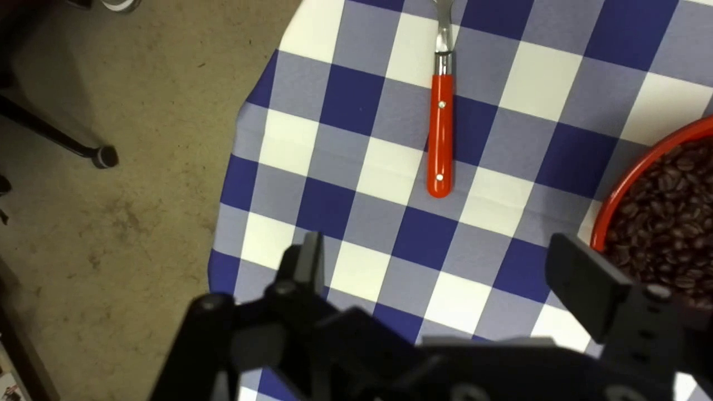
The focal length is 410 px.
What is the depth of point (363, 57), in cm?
29.2
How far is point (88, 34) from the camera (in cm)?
109.2
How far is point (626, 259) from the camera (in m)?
0.264
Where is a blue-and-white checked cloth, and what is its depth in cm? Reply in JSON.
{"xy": [585, 71], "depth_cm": 26.7}
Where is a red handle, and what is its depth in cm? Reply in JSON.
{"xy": [439, 173], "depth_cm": 28.8}
